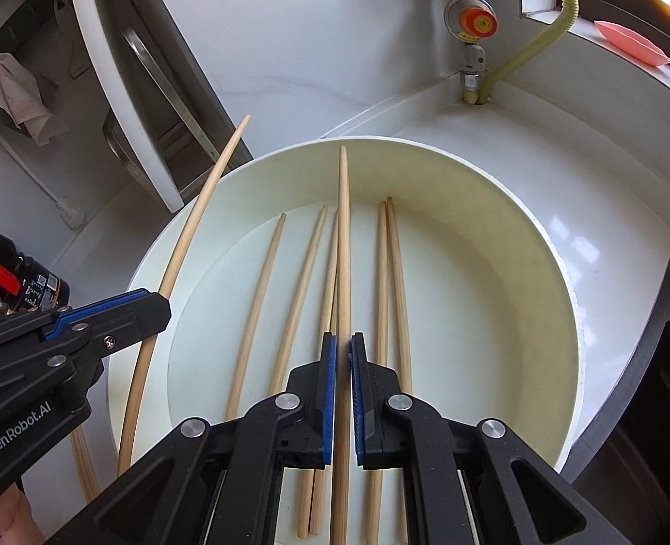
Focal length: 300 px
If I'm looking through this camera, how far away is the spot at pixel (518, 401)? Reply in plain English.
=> Seen from the camera, the spot at pixel (518, 401) lies at a depth of 13.7 centimeters.
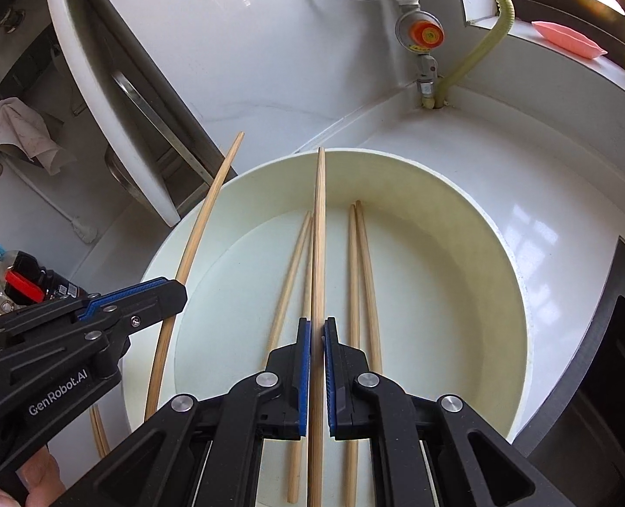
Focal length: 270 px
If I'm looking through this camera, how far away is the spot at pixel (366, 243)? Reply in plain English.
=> Seen from the camera, the spot at pixel (366, 243) lies at a depth of 20.7 centimeters.
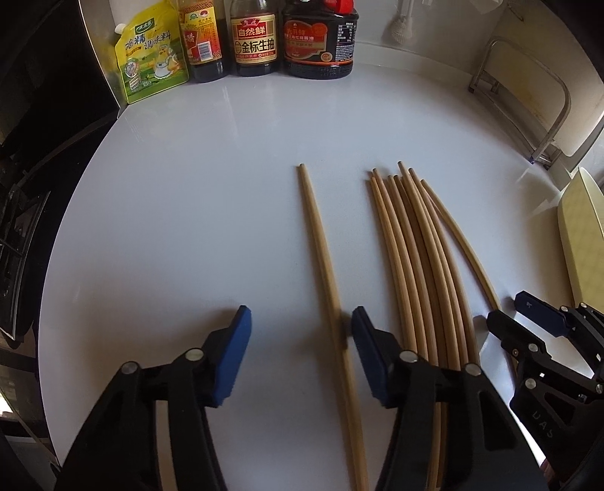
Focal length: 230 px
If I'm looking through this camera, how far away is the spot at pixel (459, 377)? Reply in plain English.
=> Seen from the camera, the spot at pixel (459, 377) lies at a depth of 6.2 centimeters.
